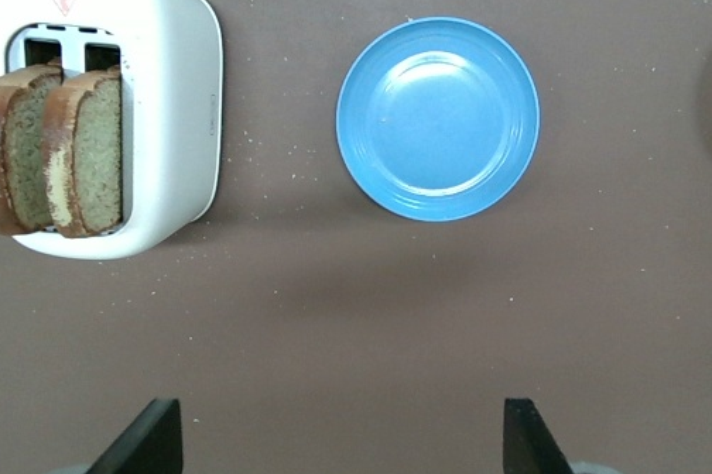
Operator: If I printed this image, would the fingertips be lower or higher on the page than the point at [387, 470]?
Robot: In the image, the fingertips appear higher than the point at [387, 470].
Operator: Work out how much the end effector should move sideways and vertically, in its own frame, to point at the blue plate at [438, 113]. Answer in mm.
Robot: The in-plane displacement from the gripper axis to the blue plate at [438, 113] amounts to 69 mm to the right and 118 mm up.
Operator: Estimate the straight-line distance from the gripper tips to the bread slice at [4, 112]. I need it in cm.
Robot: I estimate 29.2 cm.
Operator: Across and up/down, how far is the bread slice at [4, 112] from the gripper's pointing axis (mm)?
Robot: Move 214 mm to the left and 103 mm up.
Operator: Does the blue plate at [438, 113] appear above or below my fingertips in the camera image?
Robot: The blue plate at [438, 113] appears above the fingertips in the camera image.
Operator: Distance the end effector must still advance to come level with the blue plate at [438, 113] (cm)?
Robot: 39.5 cm forward.
